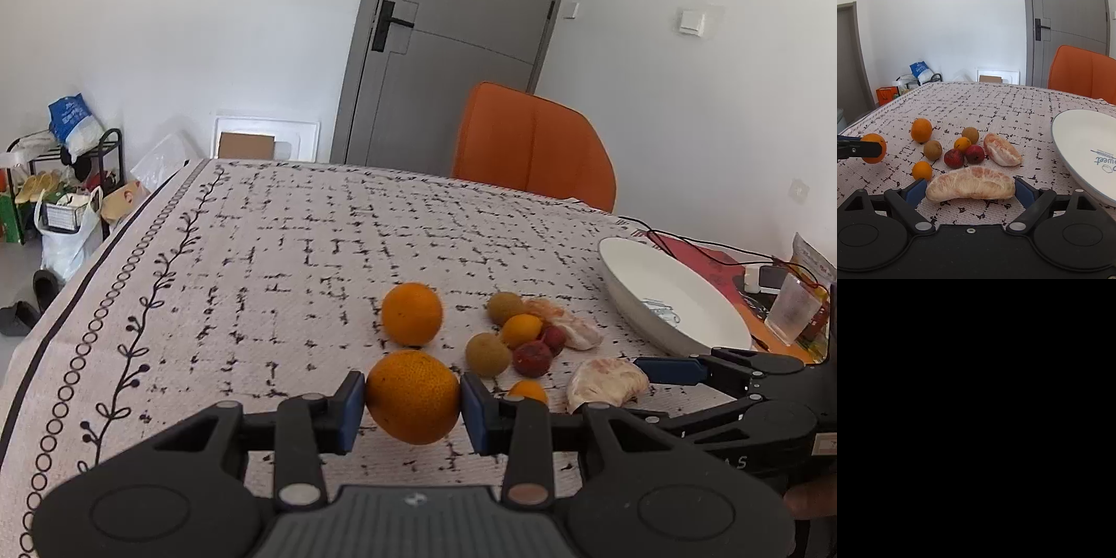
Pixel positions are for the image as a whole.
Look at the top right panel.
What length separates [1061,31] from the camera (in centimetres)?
110.8

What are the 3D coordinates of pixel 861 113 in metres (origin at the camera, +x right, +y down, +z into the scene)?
(-1.944, -0.443, 2.173)

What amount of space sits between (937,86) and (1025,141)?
377 millimetres

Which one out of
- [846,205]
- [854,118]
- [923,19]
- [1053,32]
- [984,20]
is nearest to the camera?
[846,205]

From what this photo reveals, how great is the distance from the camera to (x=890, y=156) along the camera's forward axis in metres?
0.219

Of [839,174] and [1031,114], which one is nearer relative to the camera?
[839,174]

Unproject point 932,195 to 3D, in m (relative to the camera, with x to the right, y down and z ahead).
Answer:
(-0.035, 0.045, 0.120)

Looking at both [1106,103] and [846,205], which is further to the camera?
[1106,103]

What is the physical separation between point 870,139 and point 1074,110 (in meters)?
0.310

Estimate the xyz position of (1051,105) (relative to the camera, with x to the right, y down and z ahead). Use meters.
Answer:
(0.169, -0.077, 0.329)

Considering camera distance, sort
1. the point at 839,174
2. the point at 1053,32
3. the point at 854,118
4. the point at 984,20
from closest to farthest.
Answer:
the point at 839,174 → the point at 1053,32 → the point at 984,20 → the point at 854,118

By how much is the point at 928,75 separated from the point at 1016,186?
6.289 ft

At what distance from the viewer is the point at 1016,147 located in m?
0.222

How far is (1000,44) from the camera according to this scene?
4.637 feet

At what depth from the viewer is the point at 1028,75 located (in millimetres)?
1496

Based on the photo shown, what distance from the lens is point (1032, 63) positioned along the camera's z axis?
4.608 ft

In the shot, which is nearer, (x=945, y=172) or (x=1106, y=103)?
(x=945, y=172)

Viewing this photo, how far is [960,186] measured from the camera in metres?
0.126

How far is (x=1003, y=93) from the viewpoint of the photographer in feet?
1.330

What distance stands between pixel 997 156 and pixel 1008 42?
157.1cm

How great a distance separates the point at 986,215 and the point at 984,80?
1.667 m

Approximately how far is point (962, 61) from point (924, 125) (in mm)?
1669

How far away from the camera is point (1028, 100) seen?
0.354m
